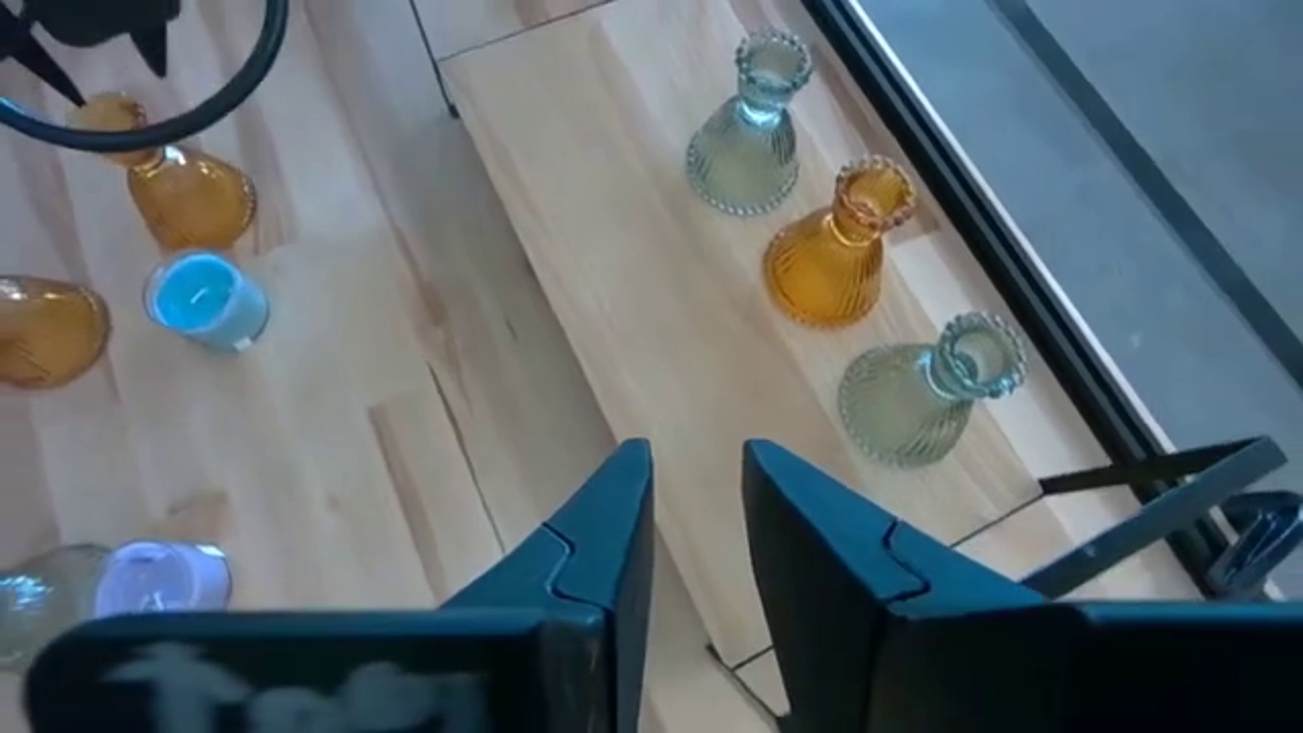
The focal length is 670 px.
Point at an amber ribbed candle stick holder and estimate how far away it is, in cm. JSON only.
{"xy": [825, 253], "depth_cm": 35.5}
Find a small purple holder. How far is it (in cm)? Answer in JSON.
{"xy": [165, 577], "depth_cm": 33.8}
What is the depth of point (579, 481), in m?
0.401
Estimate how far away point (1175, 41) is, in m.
1.661
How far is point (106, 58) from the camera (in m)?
0.479
